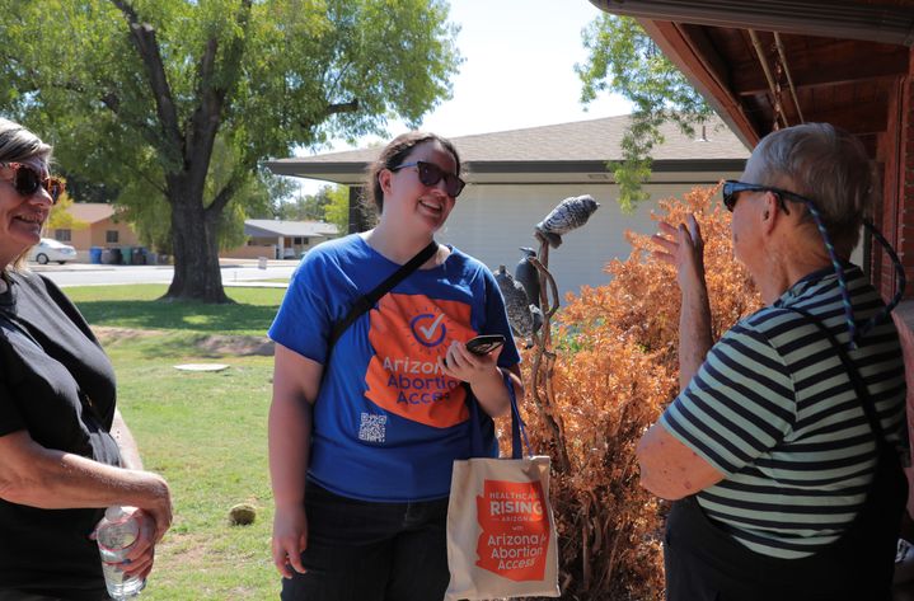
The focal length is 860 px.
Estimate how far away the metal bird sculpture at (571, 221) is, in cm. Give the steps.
Edges: (543, 241), (590, 195)
Physical size ≈ 27.3 cm
Size in pixels = √((590 - 543)² + (241 - 195)²) = 66 px
Distance from the camera = focal length × physical size / size in pixels = 860 × 27.3 / 66 = 355.7 cm
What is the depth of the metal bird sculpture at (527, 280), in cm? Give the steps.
Edges: (525, 246), (530, 304)
Physical size ≈ 30.7 cm
Size in pixels = √((530 - 525)² + (304 - 246)²) = 58 px
Distance from the camera = focal length × physical size / size in pixels = 860 × 30.7 / 58 = 455.2 cm
